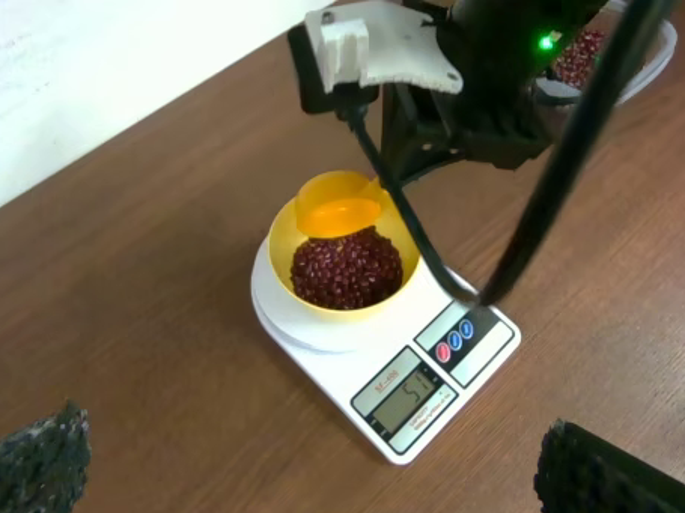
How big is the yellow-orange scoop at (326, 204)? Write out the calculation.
Actual size ≈ 6.3 cm
Opposite edges: (295, 204), (380, 204)
Apparent size = 380 − 295 = 85 px
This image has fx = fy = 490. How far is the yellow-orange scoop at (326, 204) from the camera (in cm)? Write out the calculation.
Depth = focal length × actual size ÷ apparent size = 490 × 6.3 ÷ 85 = 36.3 cm
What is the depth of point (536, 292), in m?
0.439
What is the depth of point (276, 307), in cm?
40.3
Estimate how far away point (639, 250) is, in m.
0.454
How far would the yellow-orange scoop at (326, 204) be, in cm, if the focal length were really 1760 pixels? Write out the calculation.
Depth = focal length × actual size ÷ apparent size = 1760 × 6.3 ÷ 85 = 130.4 cm
